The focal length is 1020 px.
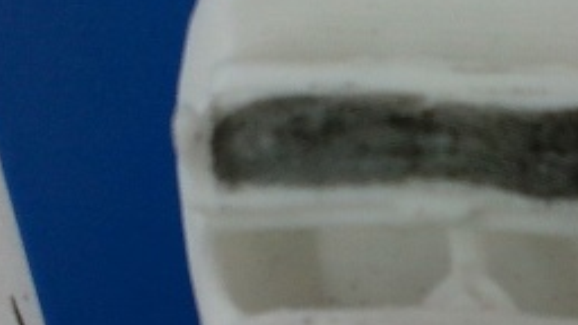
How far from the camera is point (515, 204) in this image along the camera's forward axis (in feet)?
0.32

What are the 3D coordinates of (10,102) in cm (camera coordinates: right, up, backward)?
(-3.6, 0.8, -14.0)

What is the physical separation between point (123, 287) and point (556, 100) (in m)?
0.07

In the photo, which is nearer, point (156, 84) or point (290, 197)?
point (290, 197)

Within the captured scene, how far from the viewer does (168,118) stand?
5.44 inches

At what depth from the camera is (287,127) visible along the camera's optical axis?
10.1cm

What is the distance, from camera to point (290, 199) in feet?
0.33

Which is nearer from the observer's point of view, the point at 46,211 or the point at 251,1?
the point at 251,1

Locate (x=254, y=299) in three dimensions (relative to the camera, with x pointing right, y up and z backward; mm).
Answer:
(-4, -14, -106)

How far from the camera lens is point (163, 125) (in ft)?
0.46

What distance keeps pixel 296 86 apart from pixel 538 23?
2.5cm

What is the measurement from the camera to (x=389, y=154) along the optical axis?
3.92 inches

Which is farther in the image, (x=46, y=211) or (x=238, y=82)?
(x=46, y=211)

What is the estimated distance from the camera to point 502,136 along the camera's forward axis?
0.10 metres

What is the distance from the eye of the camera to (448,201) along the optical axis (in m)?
0.10

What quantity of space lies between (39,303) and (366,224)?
0.07 metres

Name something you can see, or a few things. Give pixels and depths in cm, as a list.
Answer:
- shoe (441,280): 10.2 cm
